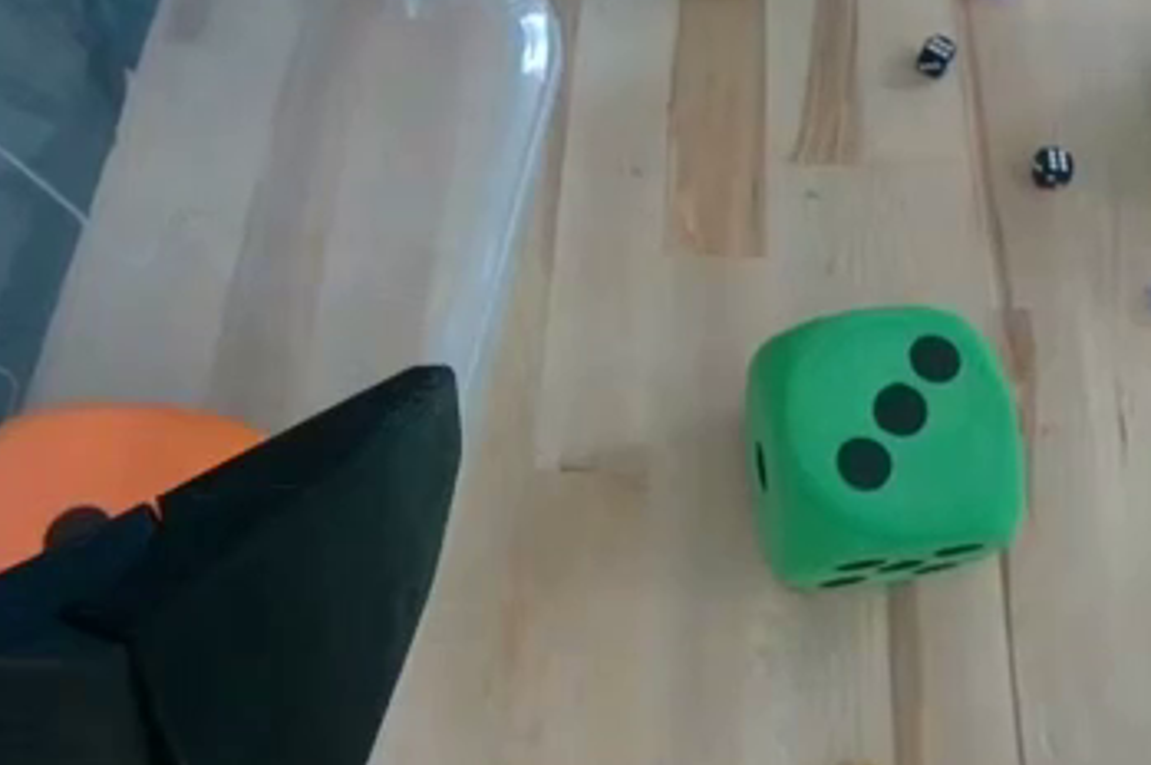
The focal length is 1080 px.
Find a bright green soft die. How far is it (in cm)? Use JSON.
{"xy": [882, 403], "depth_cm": 34.0}
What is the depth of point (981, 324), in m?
0.445
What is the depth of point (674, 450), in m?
0.407
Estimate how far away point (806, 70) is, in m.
0.497
